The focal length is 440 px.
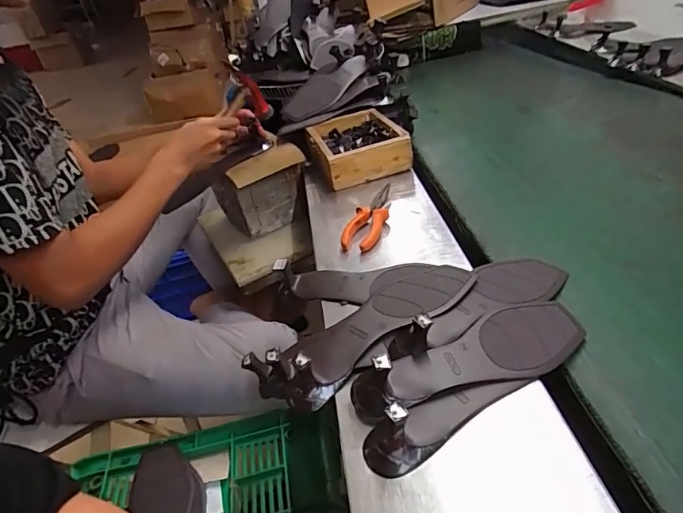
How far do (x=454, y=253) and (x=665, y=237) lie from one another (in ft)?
0.932

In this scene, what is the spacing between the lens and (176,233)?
1031 mm

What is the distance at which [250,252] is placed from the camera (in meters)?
0.866

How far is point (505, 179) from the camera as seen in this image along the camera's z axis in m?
0.750

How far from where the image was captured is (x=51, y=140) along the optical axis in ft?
2.184

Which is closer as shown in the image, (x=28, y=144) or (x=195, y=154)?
(x=28, y=144)

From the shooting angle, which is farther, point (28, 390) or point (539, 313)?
point (28, 390)

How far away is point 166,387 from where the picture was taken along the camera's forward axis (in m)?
0.658

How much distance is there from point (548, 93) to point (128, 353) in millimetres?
1062

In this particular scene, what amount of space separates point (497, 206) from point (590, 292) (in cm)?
21.0

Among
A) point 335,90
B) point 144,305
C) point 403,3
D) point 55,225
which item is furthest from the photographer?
point 403,3

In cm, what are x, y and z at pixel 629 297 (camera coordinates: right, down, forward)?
(33.9, 4.8, 52.4)

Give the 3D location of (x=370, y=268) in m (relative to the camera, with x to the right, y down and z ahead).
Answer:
(0.039, 0.015, 0.593)

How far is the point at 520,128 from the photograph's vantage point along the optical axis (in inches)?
35.83

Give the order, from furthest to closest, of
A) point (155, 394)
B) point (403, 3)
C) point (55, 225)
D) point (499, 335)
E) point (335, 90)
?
point (403, 3) → point (335, 90) → point (155, 394) → point (55, 225) → point (499, 335)

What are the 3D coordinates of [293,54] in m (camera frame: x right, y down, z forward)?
(-0.121, -0.513, 1.128)

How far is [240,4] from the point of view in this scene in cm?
166.8

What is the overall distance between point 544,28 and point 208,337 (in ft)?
4.505

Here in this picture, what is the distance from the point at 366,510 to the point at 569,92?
3.467 feet

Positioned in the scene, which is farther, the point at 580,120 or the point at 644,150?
the point at 580,120

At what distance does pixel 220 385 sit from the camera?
0.662 m

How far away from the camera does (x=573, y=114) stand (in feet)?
3.110

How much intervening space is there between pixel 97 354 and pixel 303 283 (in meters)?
0.340
